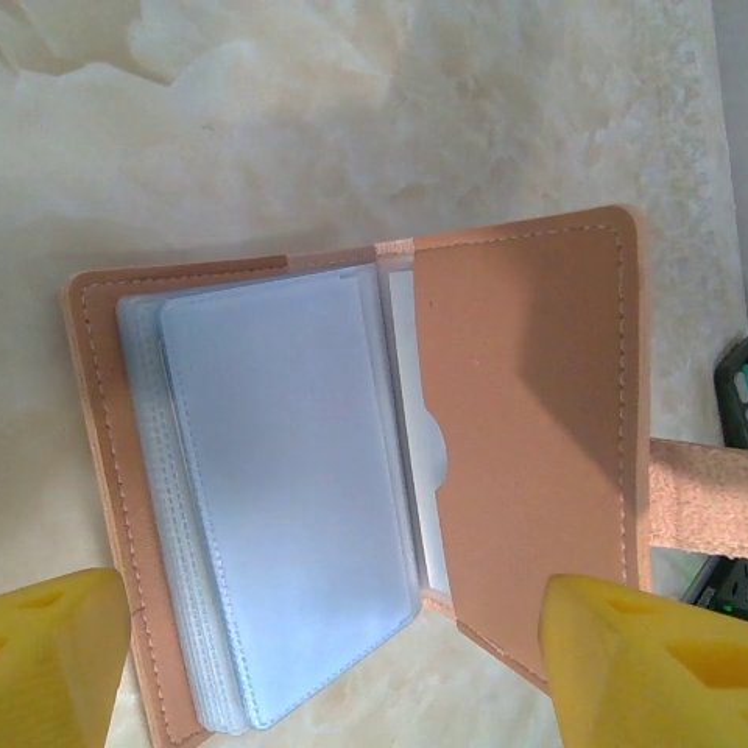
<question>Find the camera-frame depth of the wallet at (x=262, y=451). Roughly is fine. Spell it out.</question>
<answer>thirteen centimetres</answer>
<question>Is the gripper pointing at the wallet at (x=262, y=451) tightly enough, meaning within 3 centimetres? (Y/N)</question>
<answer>Y</answer>
